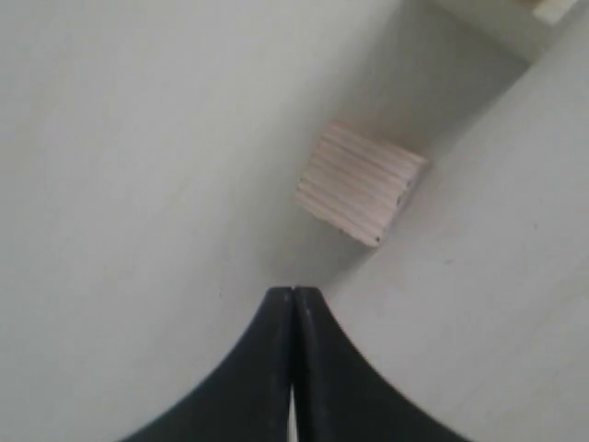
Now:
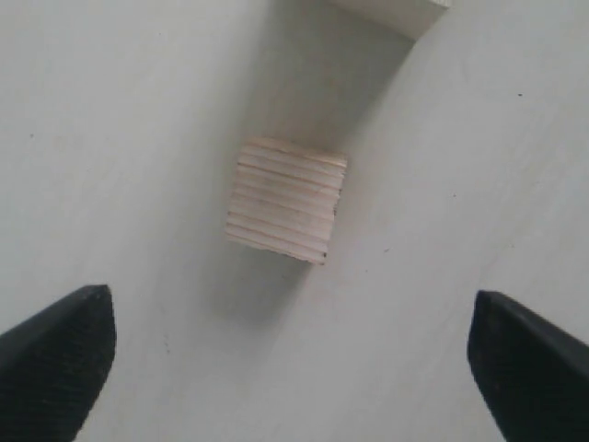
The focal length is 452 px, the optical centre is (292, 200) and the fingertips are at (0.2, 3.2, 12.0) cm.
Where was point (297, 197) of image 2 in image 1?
[366, 179]
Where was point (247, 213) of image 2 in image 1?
[317, 183]
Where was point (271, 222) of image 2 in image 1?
[336, 196]
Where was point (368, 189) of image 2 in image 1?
[445, 197]
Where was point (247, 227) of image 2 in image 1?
[313, 196]
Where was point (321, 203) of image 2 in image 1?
[387, 191]
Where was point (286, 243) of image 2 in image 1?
[345, 219]
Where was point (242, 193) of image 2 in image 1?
[317, 164]
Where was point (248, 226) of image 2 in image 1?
[315, 194]
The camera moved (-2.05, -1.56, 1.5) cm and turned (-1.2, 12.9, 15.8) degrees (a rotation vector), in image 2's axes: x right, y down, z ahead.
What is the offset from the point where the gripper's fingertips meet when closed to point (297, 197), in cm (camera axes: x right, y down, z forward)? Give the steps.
In image 1: (366, 179)
Lens distortion: small
With the camera's turn undone = (366, 179) rotated by (1.2, -12.9, -15.8) degrees = (255, 165)
Parallax in x = 255 - 297 = -42 px
Pixels from centre = 255 - 292 = -37 px
Depth = (focal length · move right - pixels from centre · move ahead) / parallax = (452 · (-2.05) - (-37) · 1.5) / (-42) = (-926.6 - (-55.5)) / (-42) = -871.1 / (-42) = 20.7 cm
Right of the camera = (x - centre x) · depth / focal length = (297 - 292) · 20.7 / 452 = 0.2 cm
Down from the camera = (y - centre y) · depth / focal length = (197 - 200) · 20.7 / 452 = -0.1 cm
Offset = (right, down, depth) - fingertips = (0.2, -0.1, 20.7) - (0.2, 3.2, 12.0) = (0.0, -3.3, 8.7) cm
Is that point where the fingertips would close? no
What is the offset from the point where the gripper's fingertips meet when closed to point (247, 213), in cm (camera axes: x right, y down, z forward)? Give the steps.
In image 1: (317, 183)
Lens distortion: small
With the camera's turn undone = (317, 183) rotated by (1.2, -12.9, -15.8) degrees = (209, 181)
Parallax in x = 209 - 247 = -38 px
Pixels from centre = 209 - 292 = -83 px
Depth = (focal length · move right - pixels from centre · move ahead) / parallax = (452 · (-2.05) - (-83) · 1.5) / (-38) = (-926.6 - (-124.5)) / (-38) = -802.1 / (-38) = 21.1 cm
Right of the camera = (x - centre x) · depth / focal length = (247 - 292) · 21.1 / 452 = -2.1 cm
Down from the camera = (y - centre y) · depth / focal length = (213 - 200) · 21.1 / 452 = 0.6 cm
Offset = (right, down, depth) - fingertips = (-2.1, 0.6, 21.1) - (0.2, 3.2, 12.0) = (-2.3, -2.6, 9.1) cm
Is that point where the fingertips would close? no
